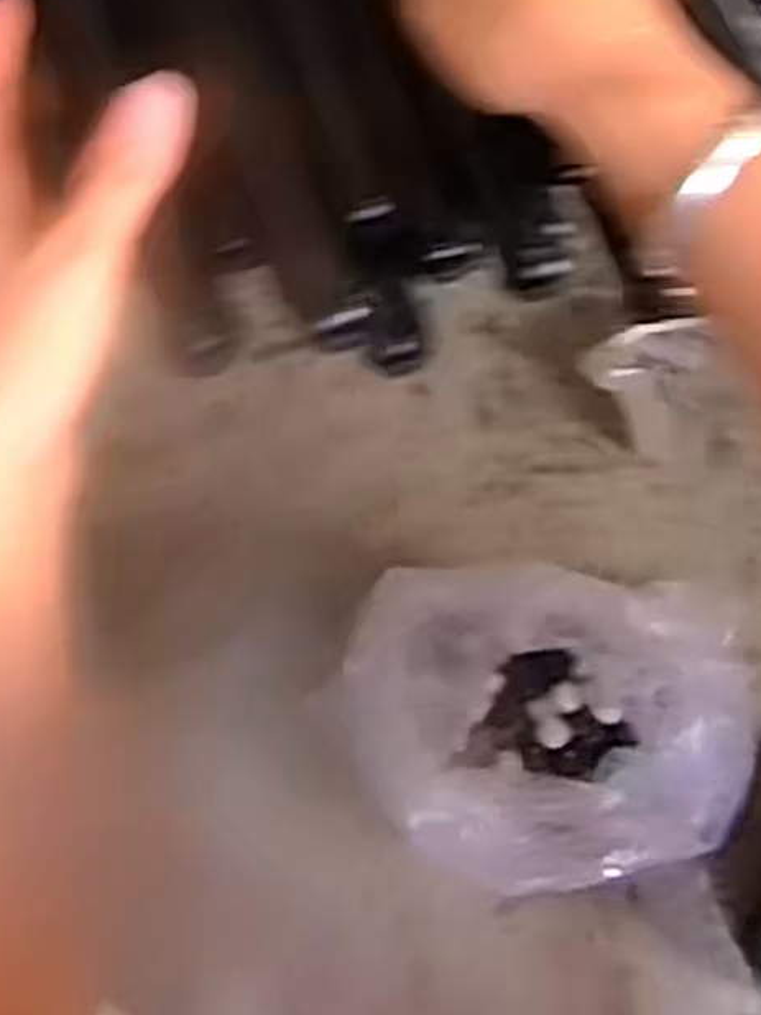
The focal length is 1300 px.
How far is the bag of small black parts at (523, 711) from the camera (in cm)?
84.5
